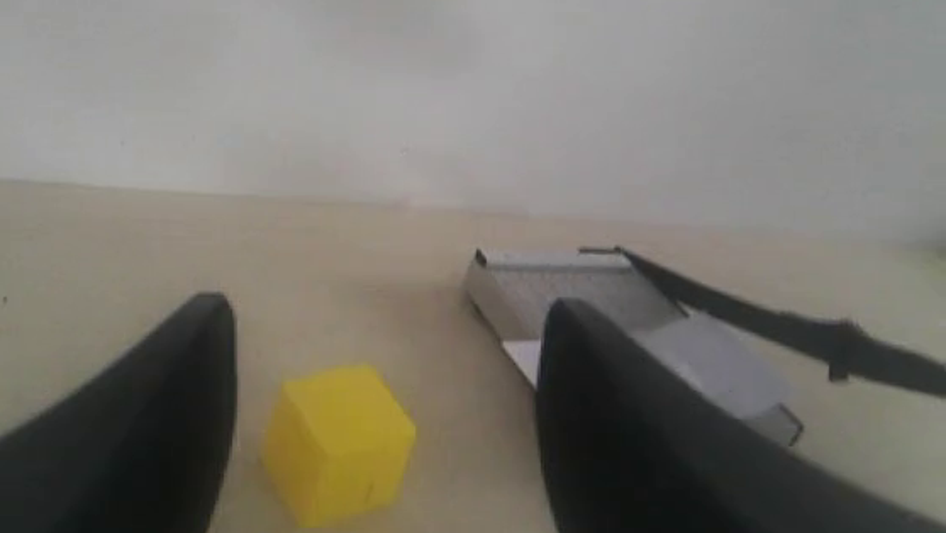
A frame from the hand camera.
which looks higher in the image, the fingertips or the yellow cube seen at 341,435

The fingertips.

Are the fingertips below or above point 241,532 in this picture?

Above.

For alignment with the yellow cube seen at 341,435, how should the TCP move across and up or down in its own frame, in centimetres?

Left by 2.4 cm; down by 23.0 cm.

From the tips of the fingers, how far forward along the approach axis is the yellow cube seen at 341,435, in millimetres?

Roughly 271 mm.

